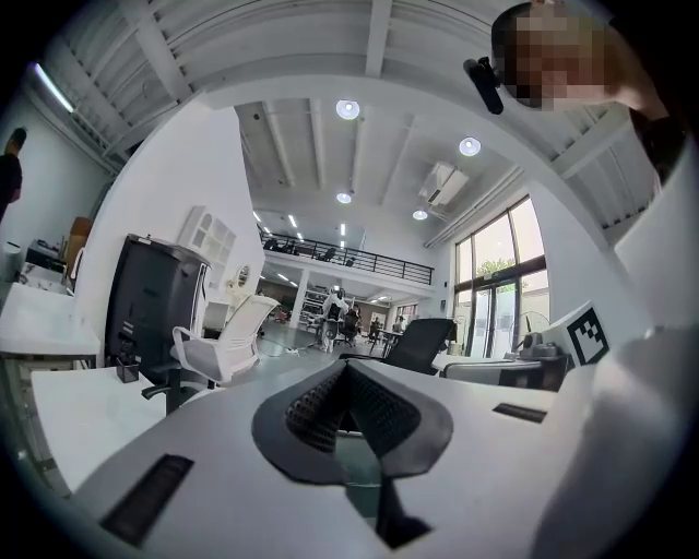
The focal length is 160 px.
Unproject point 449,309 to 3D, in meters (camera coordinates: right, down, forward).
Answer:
(3.429, 1.005, 4.987)

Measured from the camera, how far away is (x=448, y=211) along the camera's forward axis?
518.6 cm

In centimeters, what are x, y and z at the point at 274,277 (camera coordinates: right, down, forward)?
(-363.5, -9.0, 789.1)

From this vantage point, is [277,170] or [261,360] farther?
[277,170]

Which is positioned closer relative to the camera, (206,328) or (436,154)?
(206,328)

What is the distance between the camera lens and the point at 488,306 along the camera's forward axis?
3.656 meters

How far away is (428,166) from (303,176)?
4.859 m

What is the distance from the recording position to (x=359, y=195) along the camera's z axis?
651.3 cm

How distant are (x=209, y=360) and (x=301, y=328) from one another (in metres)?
5.739

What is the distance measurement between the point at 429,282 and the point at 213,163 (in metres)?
7.250

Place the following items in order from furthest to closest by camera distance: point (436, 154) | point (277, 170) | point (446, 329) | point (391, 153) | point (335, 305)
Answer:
point (277, 170), point (391, 153), point (436, 154), point (335, 305), point (446, 329)

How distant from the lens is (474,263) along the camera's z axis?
4.480 m

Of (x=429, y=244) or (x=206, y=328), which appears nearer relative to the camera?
(x=206, y=328)

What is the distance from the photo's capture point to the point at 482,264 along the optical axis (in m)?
4.166

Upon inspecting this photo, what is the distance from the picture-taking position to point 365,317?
23.491 ft

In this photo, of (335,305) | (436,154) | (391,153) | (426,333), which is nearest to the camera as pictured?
(426,333)

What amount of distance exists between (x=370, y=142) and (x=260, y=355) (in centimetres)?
626.1

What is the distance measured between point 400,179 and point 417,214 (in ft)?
4.701

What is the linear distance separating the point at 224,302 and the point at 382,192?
6.388 metres

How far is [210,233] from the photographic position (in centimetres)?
206.9

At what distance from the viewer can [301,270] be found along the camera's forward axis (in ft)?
20.670

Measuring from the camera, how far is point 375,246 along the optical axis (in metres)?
6.609

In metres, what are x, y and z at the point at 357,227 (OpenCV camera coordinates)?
(0.455, -2.269, 6.984)
